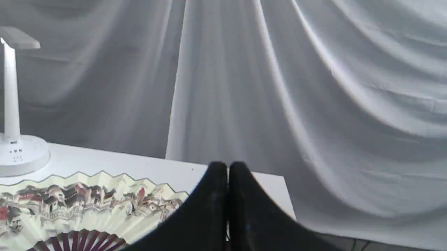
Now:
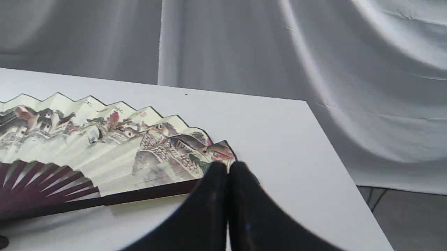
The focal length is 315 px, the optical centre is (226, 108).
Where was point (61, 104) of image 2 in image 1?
[105, 181]
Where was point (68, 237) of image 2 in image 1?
out of view
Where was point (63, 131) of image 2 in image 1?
[109, 205]
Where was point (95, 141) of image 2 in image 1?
[130, 213]
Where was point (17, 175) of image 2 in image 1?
[84, 240]
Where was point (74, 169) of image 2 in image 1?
[119, 237]
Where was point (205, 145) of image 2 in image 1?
hidden
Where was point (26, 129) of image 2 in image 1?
[84, 202]
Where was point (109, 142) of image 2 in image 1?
[140, 215]
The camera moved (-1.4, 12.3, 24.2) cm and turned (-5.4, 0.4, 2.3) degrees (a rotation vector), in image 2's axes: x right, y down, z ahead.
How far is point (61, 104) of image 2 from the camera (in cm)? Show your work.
Same point in image 1: (105, 181)
Lens distortion: small
With the camera's turn undone = (105, 181) rotated by (5.4, -0.4, -2.3) degrees = (107, 155)
Parallax in y = 155 - 104 = 51 px
Pixels from centre = 155 - 108 = 47 px
Depth = (focal length × move down - pixels from centre × move ahead) / parallax = (315 × 12.3 - 47 × 24.2) / 51 = (3874.5 - 1137.4) / 51 = 2737.1 / 51 = 53.7 cm
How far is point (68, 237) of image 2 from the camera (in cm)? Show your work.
Same point in image 1: out of view, so can't triangulate
Depth by eye ≈ 32.6 cm
